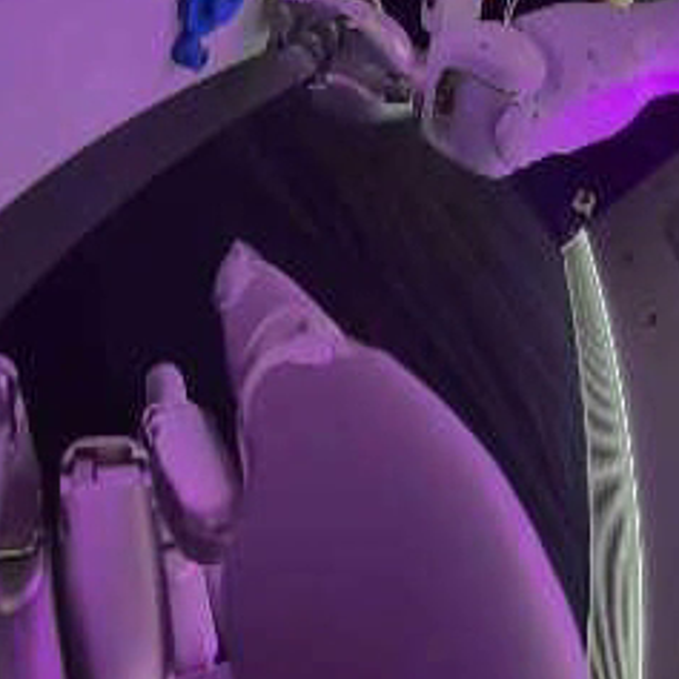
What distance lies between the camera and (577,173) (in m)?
2.444

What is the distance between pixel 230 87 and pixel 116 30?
0.740 feet

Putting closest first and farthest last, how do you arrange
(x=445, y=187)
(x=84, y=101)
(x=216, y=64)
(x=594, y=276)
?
(x=84, y=101), (x=216, y=64), (x=445, y=187), (x=594, y=276)

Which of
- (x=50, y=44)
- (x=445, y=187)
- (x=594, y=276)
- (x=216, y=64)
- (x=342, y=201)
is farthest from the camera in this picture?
(x=594, y=276)

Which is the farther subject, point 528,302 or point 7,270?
point 528,302

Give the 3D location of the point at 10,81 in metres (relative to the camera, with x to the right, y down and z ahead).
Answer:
(-0.140, -0.103, 0.123)

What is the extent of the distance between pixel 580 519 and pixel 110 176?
1926mm

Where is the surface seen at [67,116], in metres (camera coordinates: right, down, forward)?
(-0.148, -0.111, 0.176)

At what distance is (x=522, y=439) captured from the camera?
1.365 m

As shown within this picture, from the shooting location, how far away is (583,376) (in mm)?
1925

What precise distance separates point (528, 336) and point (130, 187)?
67.11 inches

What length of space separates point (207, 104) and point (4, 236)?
239mm

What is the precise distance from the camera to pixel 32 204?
19.3 cm

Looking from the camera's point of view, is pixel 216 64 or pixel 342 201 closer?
pixel 216 64

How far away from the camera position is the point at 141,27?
19.0 centimetres

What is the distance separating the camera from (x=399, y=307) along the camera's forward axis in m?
1.120

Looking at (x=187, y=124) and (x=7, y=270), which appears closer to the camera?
(x=7, y=270)

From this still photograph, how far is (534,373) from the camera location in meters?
1.593

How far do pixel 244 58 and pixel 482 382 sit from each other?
1.150m

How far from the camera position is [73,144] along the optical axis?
197mm

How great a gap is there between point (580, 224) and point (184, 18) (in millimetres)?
3093

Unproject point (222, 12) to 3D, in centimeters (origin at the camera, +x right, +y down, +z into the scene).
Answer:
(-7.1, -18.0, 22.5)

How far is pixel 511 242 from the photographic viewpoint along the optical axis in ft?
6.213
